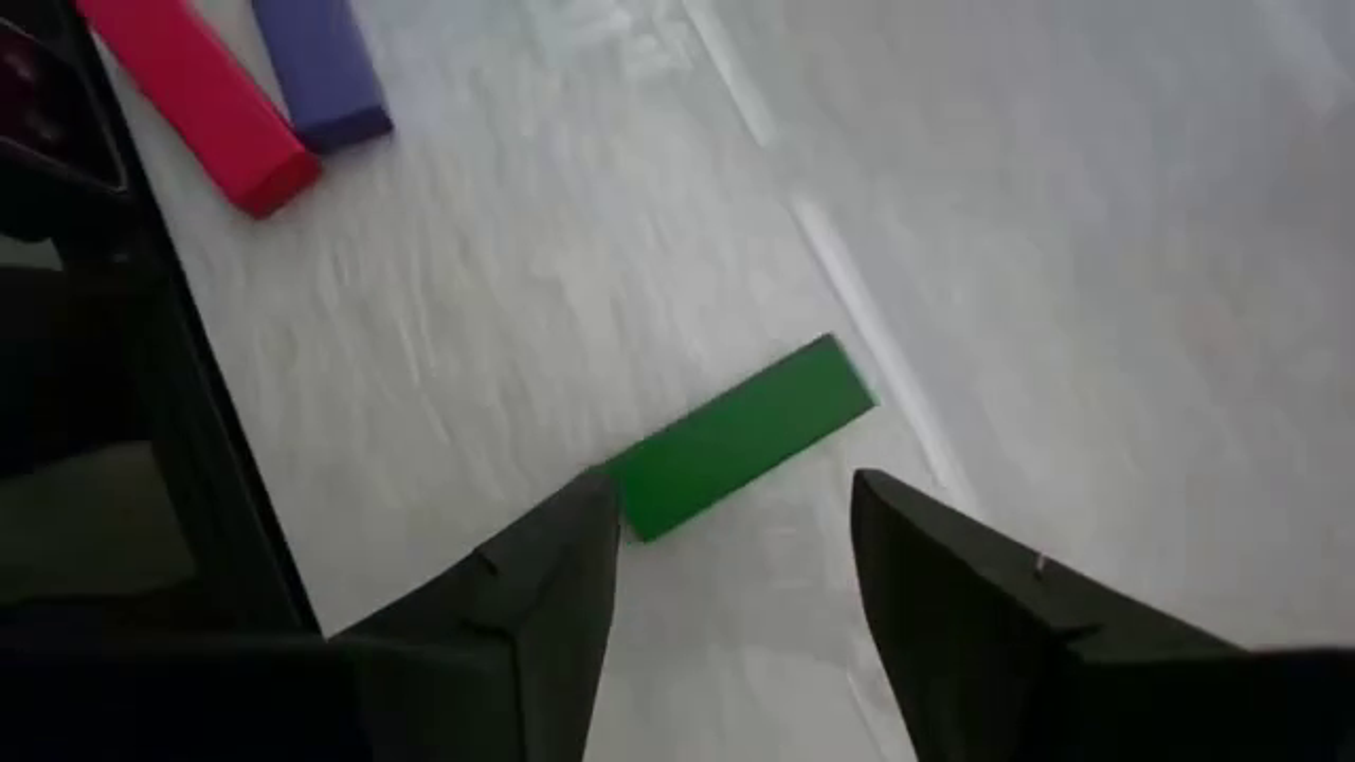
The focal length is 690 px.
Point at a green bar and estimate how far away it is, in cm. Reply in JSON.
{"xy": [801, 398], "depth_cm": 18.9}
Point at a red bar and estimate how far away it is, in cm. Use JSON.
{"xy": [200, 87], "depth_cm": 19.0}
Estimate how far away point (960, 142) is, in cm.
21.8
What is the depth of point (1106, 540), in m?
0.20
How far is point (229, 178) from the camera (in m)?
0.19
